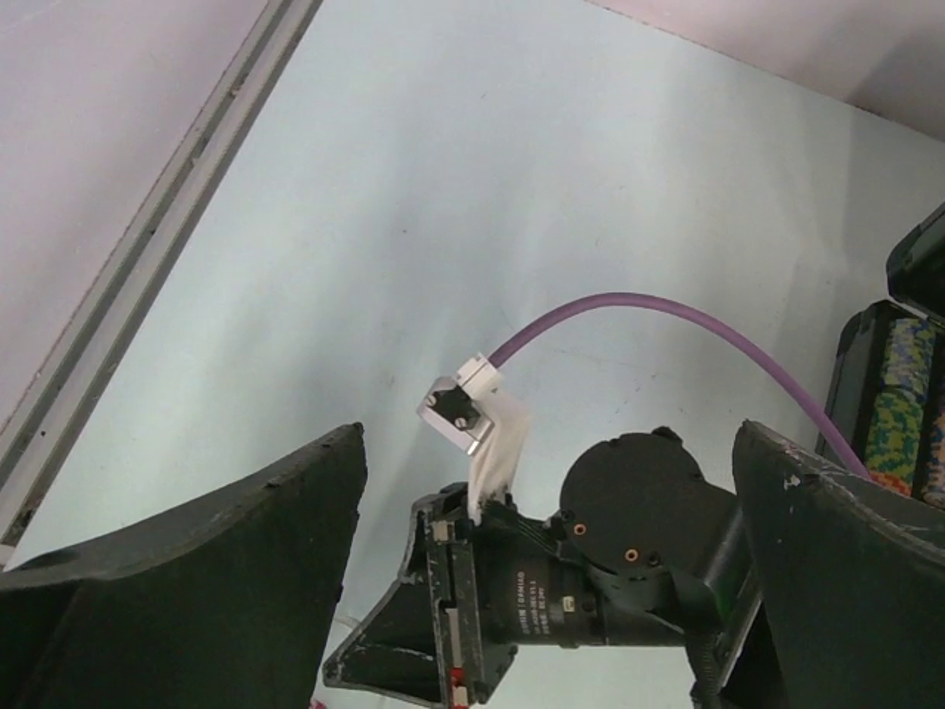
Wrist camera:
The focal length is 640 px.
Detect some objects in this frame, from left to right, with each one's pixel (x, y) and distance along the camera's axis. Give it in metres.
poker chip: [894, 432]; 0.471 m
poker chip: [910, 343]; 0.508 m

